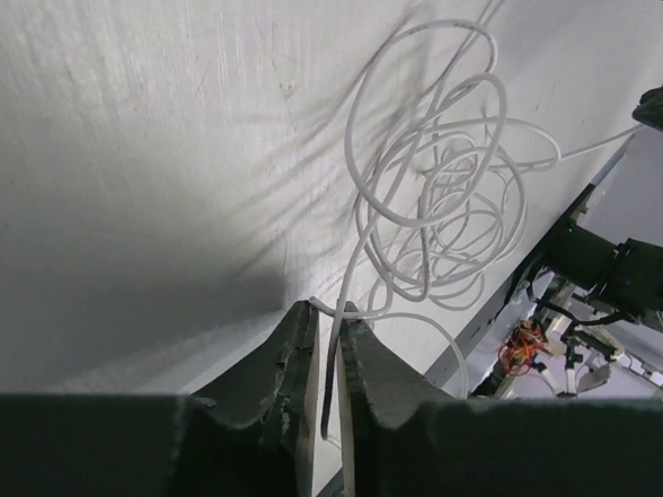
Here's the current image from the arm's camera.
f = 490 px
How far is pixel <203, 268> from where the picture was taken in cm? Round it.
About 11 centimeters

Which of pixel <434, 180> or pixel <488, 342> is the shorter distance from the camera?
Pixel <434, 180>

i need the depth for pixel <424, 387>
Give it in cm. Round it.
About 8 centimeters

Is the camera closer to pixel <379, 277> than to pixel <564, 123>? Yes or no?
Yes

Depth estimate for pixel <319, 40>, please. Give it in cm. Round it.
About 10 centimeters

